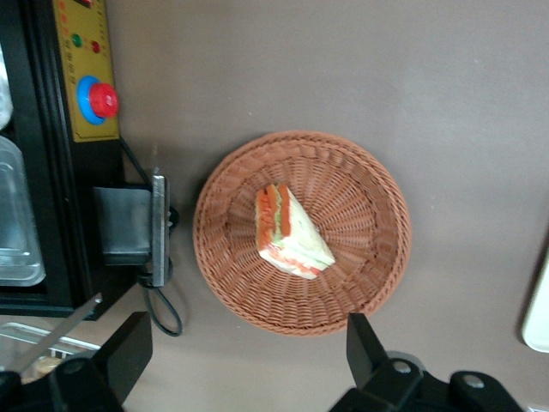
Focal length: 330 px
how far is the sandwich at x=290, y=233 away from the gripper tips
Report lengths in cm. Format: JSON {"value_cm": 21.3}
